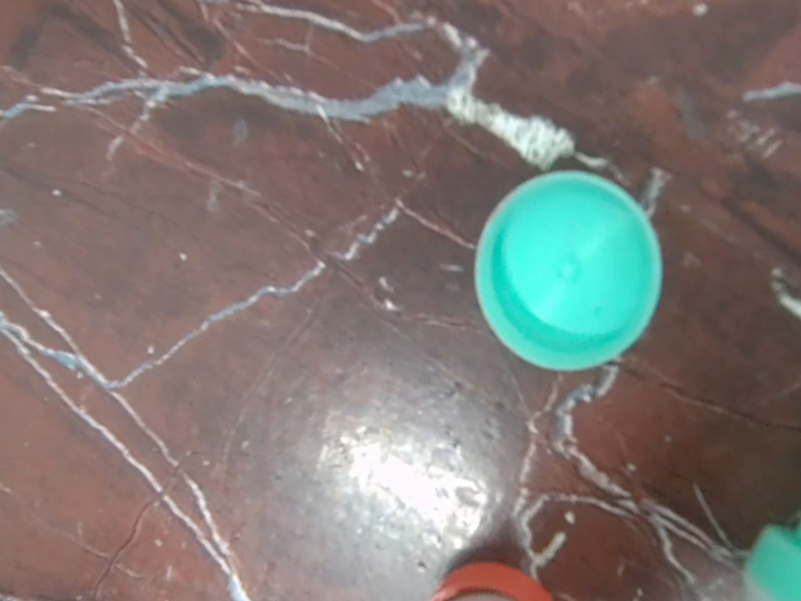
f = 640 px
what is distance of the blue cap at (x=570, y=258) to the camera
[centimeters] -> 9.7 centimetres
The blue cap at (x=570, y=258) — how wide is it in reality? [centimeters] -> 2.7 centimetres
